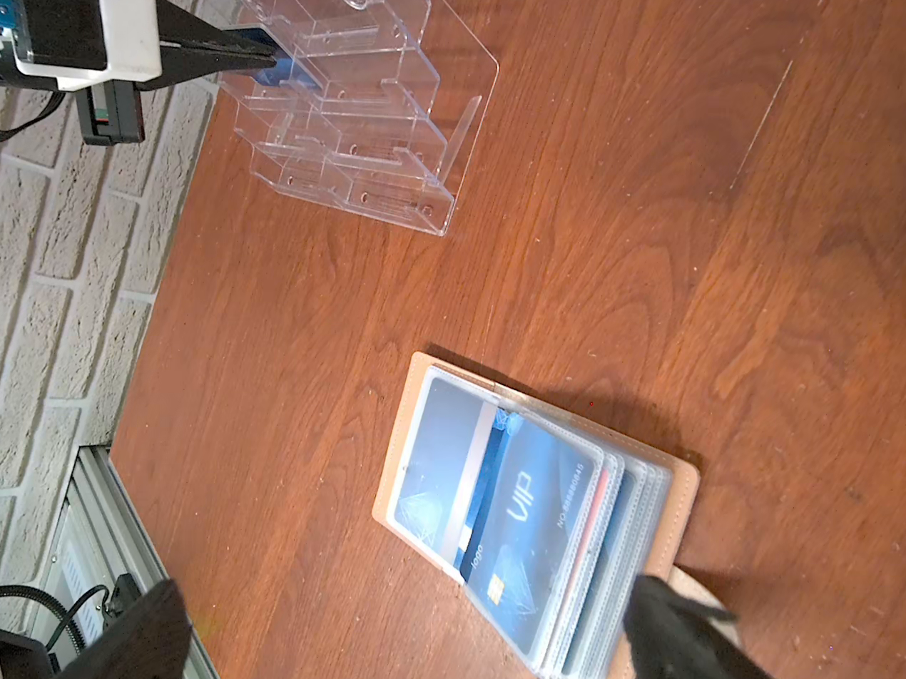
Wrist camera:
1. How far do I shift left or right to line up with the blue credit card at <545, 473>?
Should be 2.3 in to the right.
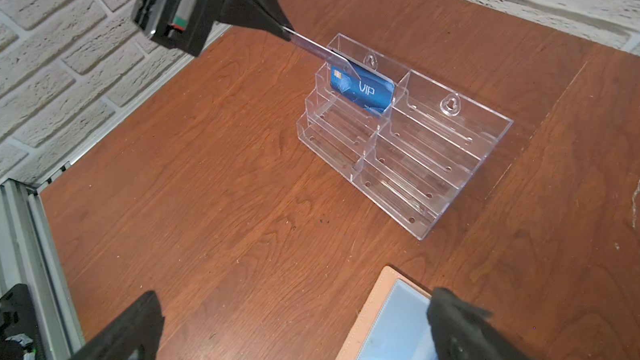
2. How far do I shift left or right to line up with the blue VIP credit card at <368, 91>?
Should be 3.1 in to the right.
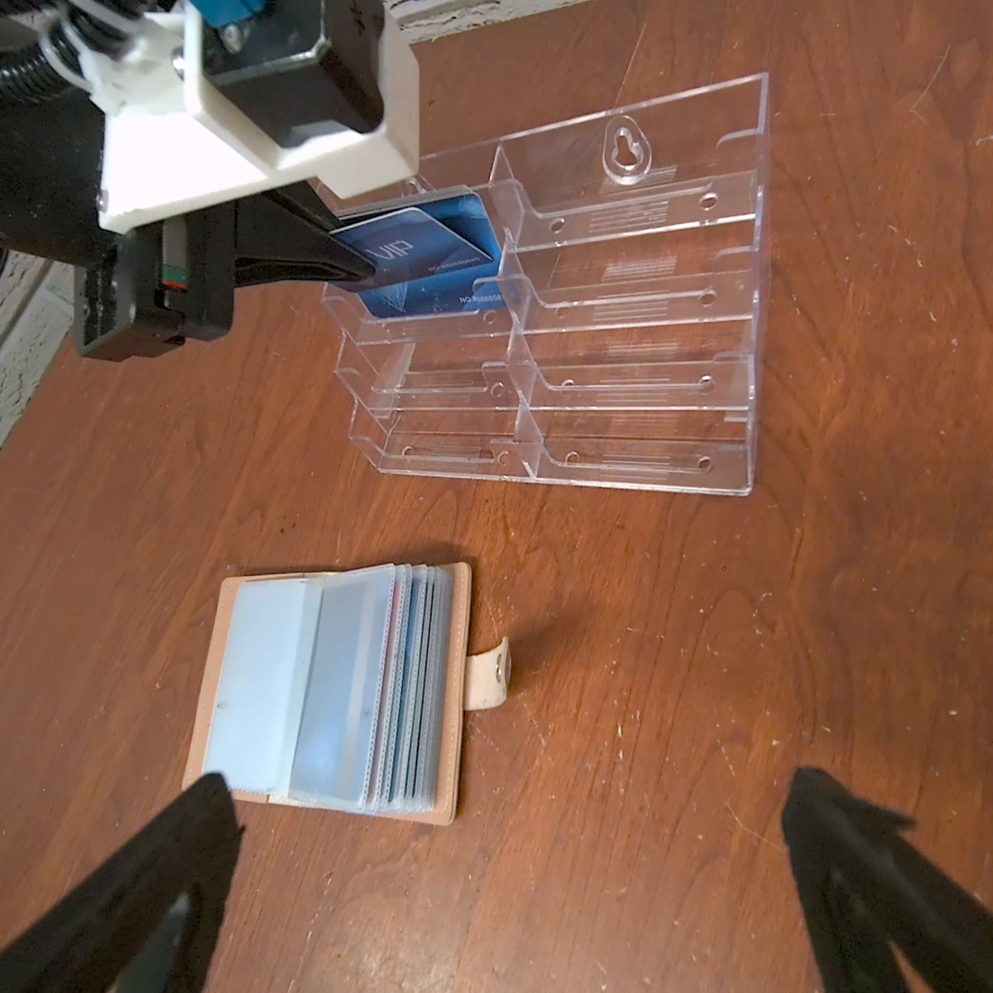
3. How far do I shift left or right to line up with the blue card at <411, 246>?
Should be 1.9 in to the left.
